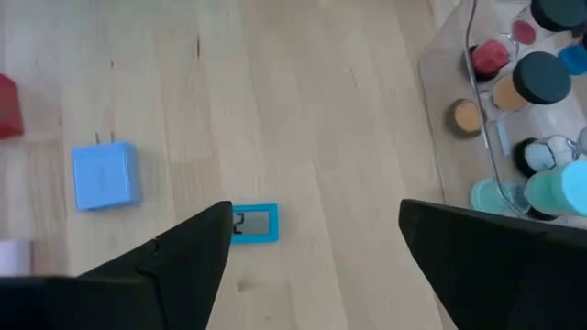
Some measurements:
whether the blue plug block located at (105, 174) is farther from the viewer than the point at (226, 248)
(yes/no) yes
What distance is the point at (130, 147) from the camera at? 27.3cm
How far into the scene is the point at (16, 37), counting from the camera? 29.8cm
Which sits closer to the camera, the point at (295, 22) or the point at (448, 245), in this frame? the point at (448, 245)
